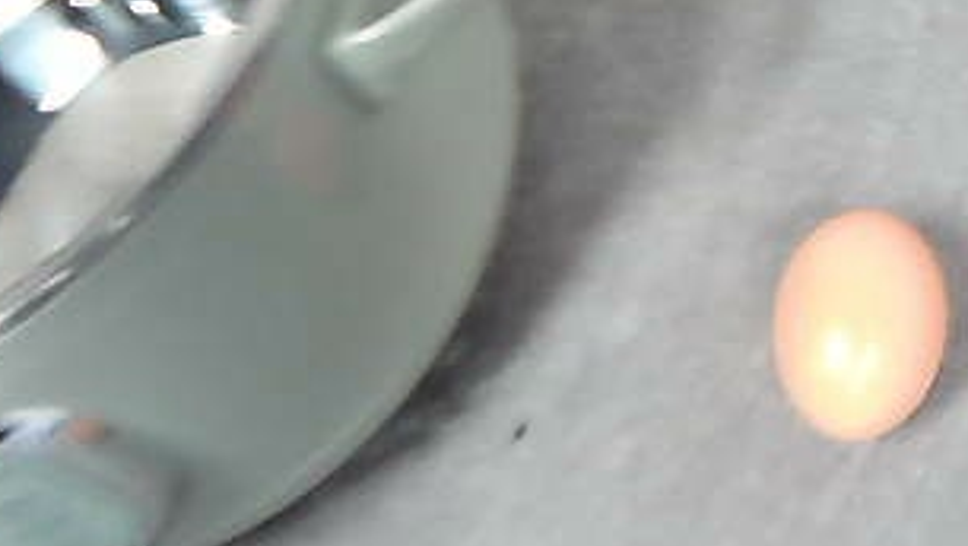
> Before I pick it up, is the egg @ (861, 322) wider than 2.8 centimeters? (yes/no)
yes
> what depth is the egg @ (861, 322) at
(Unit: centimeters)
33.9 centimeters
